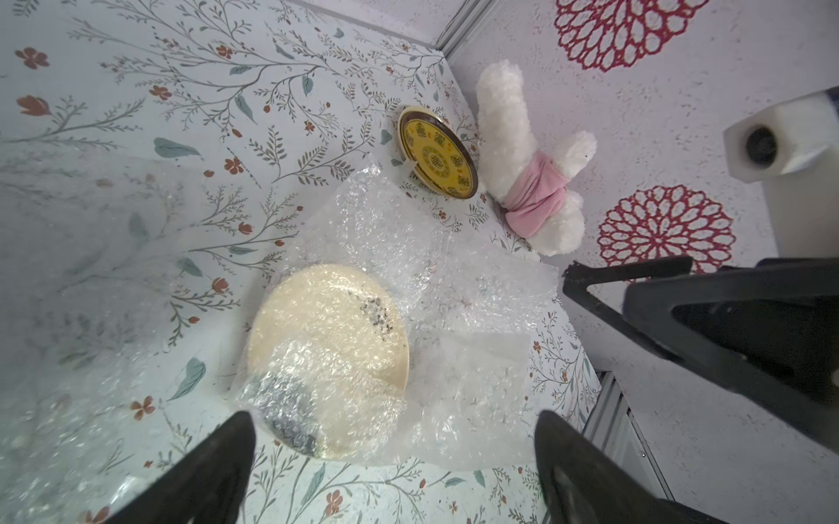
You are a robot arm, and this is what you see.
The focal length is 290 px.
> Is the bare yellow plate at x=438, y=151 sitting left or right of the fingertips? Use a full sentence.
Relative to the gripper, the bare yellow plate at x=438, y=151 is on the right.
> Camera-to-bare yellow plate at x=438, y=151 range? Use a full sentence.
Relative to the camera, the bare yellow plate at x=438, y=151 sits at a depth of 46.5 centimeters.
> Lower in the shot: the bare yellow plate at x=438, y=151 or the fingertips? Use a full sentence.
In the shot, the fingertips appear lower than the bare yellow plate at x=438, y=151.
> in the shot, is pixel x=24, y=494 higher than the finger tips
No.
